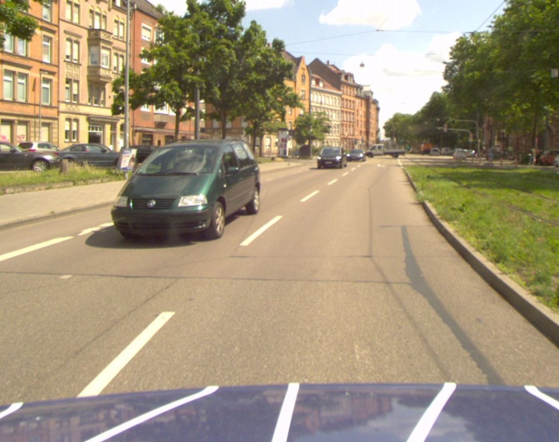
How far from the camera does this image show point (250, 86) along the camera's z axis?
102ft

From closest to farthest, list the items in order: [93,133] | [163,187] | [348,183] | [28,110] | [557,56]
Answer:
[163,187] → [348,183] → [557,56] → [28,110] → [93,133]

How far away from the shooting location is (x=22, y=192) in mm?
13642

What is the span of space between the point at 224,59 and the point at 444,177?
40.9 ft

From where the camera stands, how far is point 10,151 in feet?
62.0

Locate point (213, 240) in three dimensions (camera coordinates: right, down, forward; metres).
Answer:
(-1.08, 0.28, 7.86)

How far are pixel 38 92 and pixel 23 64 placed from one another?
2753 mm

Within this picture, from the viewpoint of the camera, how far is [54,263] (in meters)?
7.21

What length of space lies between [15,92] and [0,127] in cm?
302

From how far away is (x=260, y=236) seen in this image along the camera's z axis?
29.1ft

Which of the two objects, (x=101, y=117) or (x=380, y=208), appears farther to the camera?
(x=101, y=117)

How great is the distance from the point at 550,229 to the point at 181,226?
633 cm

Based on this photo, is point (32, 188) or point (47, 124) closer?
point (32, 188)

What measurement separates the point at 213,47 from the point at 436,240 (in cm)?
1911

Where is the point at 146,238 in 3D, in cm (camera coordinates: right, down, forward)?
(-207, 23, 744)

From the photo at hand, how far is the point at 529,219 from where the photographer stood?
928 cm

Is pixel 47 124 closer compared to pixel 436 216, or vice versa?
pixel 436 216

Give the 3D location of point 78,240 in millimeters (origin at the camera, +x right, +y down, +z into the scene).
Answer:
(-3743, 305, 8933)

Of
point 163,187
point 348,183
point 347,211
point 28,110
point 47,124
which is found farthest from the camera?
point 47,124

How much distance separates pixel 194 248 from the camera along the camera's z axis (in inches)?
312

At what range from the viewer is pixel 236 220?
35.3ft

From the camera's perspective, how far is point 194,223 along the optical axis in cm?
735

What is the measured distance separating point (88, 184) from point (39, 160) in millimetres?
4685
